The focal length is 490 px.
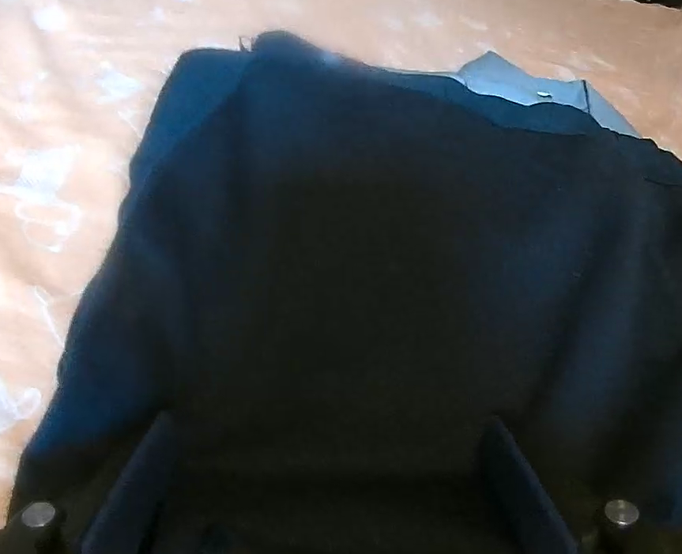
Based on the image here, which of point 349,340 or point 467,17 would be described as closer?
point 349,340

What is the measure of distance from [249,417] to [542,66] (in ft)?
1.589

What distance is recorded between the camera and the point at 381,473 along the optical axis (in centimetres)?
10.4

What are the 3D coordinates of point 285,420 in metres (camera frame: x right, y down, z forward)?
(-0.013, 0.034, 0.112)

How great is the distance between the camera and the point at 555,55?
50.6 centimetres

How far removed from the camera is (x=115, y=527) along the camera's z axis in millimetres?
69

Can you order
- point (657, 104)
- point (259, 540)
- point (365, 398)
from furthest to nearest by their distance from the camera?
1. point (657, 104)
2. point (365, 398)
3. point (259, 540)

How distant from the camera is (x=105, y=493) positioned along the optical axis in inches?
2.80

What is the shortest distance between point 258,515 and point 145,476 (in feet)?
0.085

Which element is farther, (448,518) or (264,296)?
(264,296)

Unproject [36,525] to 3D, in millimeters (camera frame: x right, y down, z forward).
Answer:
(-49, 39, 60)

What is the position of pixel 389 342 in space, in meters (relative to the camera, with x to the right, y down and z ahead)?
(0.013, 0.018, 0.132)

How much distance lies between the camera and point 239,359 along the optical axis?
0.122 metres

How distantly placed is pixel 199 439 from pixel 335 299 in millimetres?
55

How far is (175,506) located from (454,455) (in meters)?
0.064

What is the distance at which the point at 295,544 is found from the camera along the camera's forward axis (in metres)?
0.091

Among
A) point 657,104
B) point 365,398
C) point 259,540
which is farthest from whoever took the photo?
point 657,104

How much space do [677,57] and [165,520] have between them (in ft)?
3.414

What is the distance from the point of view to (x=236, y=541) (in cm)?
9.1

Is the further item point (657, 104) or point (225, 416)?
point (657, 104)

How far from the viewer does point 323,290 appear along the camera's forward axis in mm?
141

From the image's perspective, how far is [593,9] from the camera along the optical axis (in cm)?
88.7

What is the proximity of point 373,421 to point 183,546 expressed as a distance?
53 millimetres
